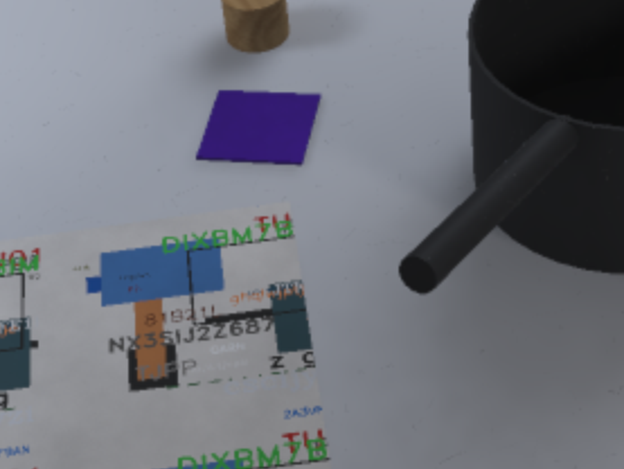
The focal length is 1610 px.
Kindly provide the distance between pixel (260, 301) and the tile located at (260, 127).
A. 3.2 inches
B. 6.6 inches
B

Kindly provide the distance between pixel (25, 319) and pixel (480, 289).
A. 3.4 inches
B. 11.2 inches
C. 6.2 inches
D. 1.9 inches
B

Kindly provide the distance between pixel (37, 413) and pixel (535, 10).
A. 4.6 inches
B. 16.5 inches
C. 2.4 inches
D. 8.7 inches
B

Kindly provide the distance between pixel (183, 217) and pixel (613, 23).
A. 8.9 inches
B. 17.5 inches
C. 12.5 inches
C

